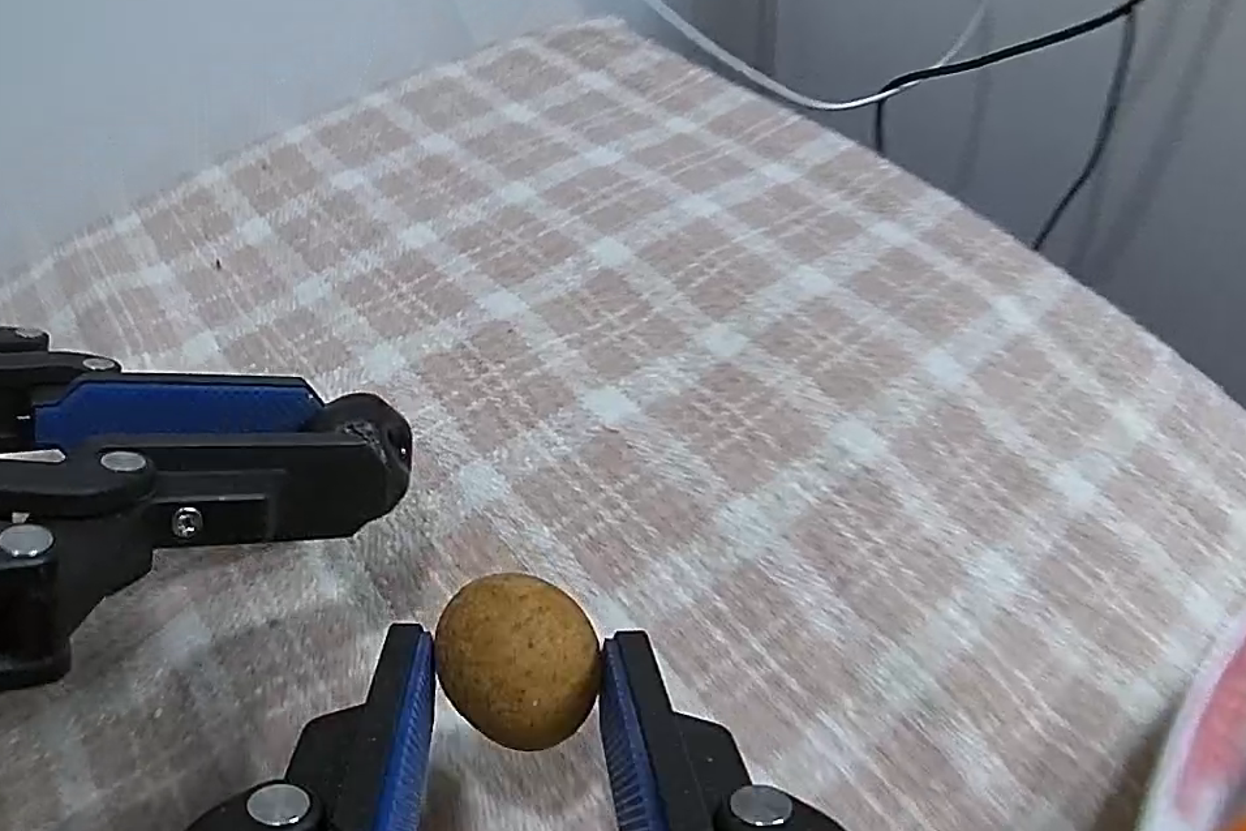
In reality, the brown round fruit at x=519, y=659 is three centimetres wide.
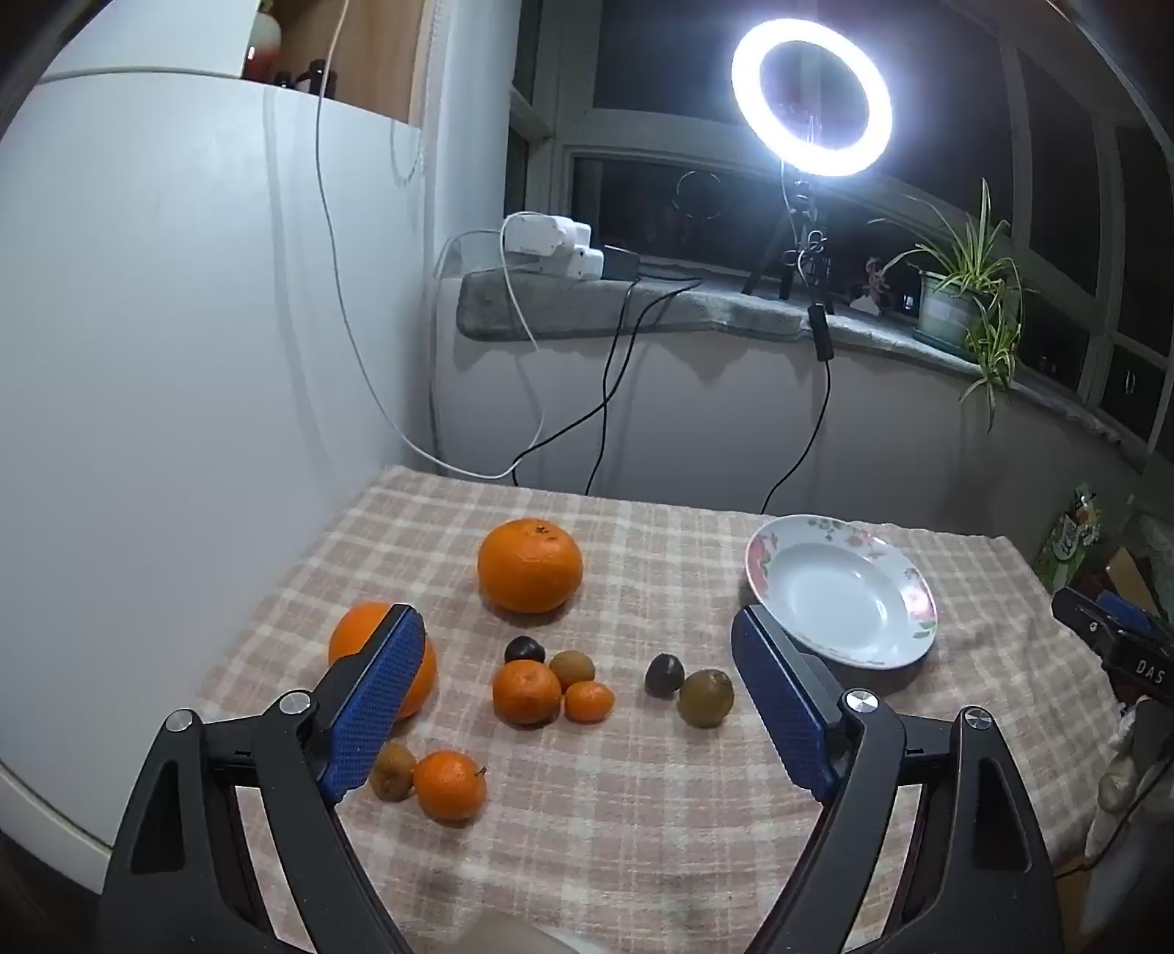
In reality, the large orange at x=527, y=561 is seven centimetres wide.
